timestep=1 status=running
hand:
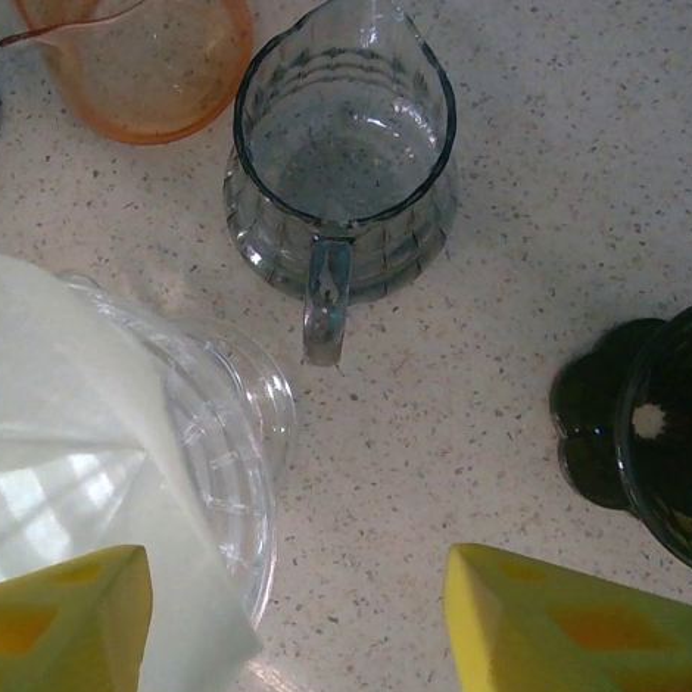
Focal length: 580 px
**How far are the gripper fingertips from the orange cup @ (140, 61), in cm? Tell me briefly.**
The orange cup @ (140, 61) sits 29.4 cm from the gripper's fingertips.

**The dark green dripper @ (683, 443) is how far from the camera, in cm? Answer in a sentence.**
The dark green dripper @ (683, 443) is at a depth of 26.6 cm.

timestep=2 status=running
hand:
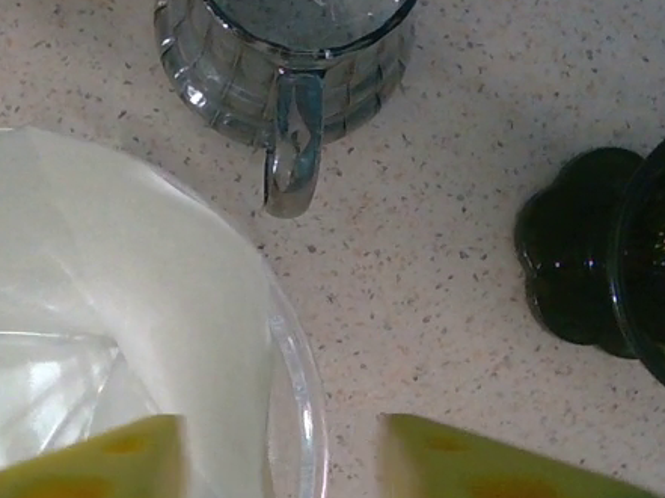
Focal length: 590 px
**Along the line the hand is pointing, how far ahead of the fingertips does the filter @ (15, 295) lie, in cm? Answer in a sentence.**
In the pointing direction, the distance still to close between the jaws and the filter @ (15, 295) is 15.3 cm.

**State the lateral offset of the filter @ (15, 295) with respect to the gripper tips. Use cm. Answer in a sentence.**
Compared with the fingertips, the filter @ (15, 295) sits off to the side by 11.7 cm left.

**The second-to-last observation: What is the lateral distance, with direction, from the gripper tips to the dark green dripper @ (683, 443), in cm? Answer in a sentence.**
In the left-right direction, the dark green dripper @ (683, 443) is displaced from the claw by 18.3 cm right.

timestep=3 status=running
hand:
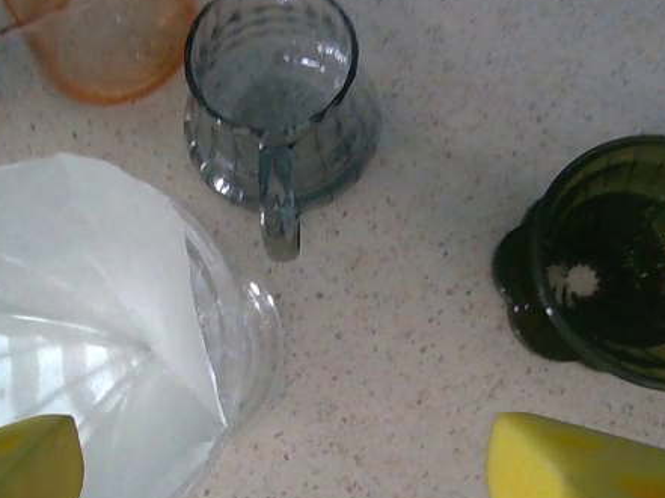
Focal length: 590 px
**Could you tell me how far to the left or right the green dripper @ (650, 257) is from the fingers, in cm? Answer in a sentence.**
The off-center distance of the green dripper @ (650, 257) from the gripper centerline is 18.4 cm right.

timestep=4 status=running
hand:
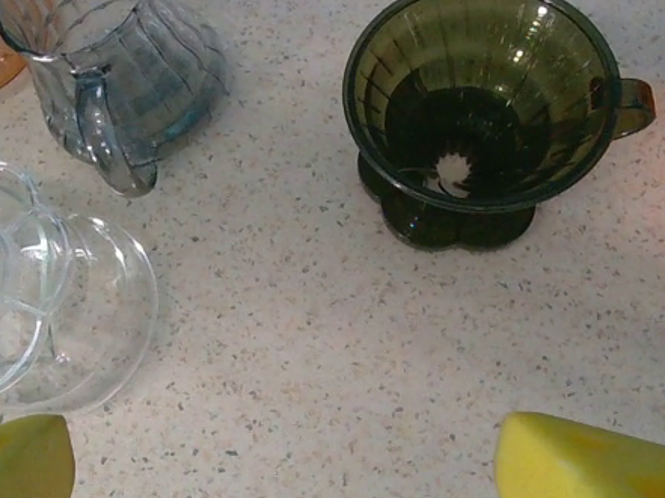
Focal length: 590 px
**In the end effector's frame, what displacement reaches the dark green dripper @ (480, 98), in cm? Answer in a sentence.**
The move that takes the tool tip to the dark green dripper @ (480, 98), in its own frame, is 9.7 cm right, 0.1 cm up and 21.4 cm forward.

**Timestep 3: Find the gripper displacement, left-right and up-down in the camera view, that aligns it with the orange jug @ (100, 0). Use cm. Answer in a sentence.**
In the wrist camera view, aligning the jaws with the orange jug @ (100, 0) takes a move of 11.5 cm left and 3.4 cm up.

